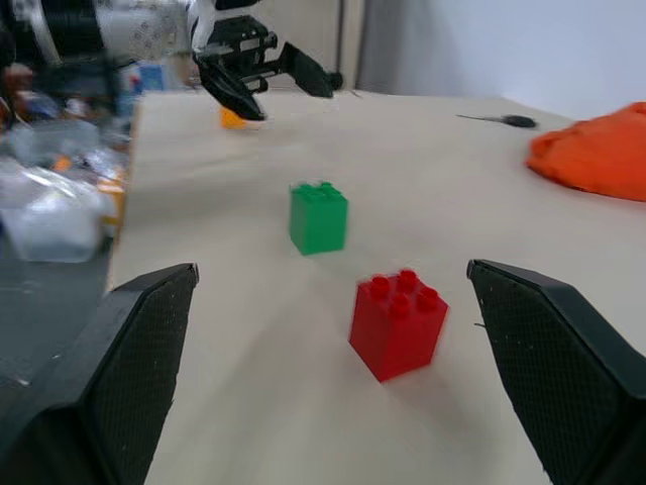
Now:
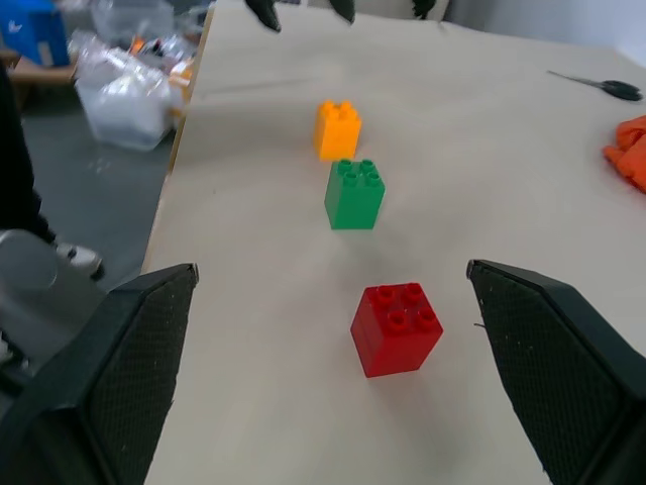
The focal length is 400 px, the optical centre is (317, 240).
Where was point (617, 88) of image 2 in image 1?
[516, 120]
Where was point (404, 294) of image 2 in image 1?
[399, 280]
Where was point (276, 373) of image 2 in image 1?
[279, 398]
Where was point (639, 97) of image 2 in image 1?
[535, 124]
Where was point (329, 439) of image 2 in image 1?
[360, 454]
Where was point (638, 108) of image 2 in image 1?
[538, 131]
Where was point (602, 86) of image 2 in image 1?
[504, 121]
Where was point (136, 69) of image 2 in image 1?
[62, 184]
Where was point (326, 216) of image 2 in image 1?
[293, 245]
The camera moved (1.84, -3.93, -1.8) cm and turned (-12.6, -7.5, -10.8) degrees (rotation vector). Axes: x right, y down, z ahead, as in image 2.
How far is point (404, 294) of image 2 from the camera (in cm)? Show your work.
In image 1: (399, 280)
Lens distortion: small
With the camera's turn undone = (399, 280) rotated by (12.6, 7.5, 10.8) degrees = (454, 212)
Parallax in y = 212 - 294 = -82 px
Pixels from centre = 212 - 240 = -28 px
Depth = (focal length * move down - pixels from centre * move ahead) / parallax = (400 * (-3.93) - (-28) * (-1.8)) / (-82) = (-1572 - 50.4) / (-82) = -1622.4 / (-82) = 19.8 cm
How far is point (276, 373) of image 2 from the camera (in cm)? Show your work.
In image 1: (279, 398)
Lens distortion: small
With the camera's turn undone = (279, 398) rotated by (12.6, 7.5, 10.8) degrees = (313, 298)
Parallax in y = 298 - 373 = -75 px
Pixels from centre = 298 - 240 = 58 px
Depth = (focal length * move down - pixels from centre * move ahead) / parallax = (400 * (-3.93) - 58 * (-1.8)) / (-75) = (-1572 - (-104.4)) / (-75) = -1467.6 / (-75) = 19.6 cm
